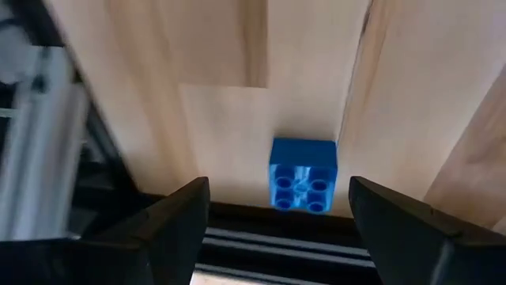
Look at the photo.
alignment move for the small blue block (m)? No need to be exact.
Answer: right 0.01m and up 0.01m
